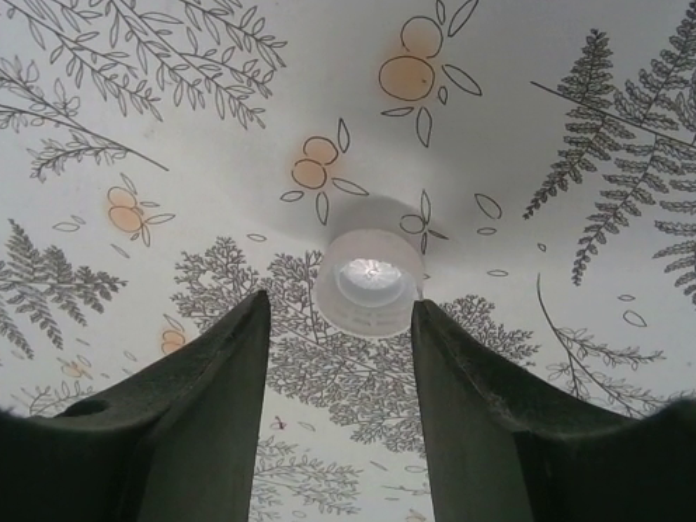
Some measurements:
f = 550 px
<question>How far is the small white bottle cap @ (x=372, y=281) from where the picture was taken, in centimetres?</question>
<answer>about 16.5 centimetres</answer>
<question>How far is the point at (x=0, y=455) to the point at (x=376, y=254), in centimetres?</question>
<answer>about 11.9 centimetres</answer>
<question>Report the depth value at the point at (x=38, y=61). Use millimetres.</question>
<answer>about 137 millimetres</answer>
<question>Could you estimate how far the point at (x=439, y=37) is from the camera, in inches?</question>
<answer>about 4.7 inches</answer>
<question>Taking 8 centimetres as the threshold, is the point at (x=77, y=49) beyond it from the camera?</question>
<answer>yep</answer>
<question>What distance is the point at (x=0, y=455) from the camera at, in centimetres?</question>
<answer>about 4.0 centimetres</answer>
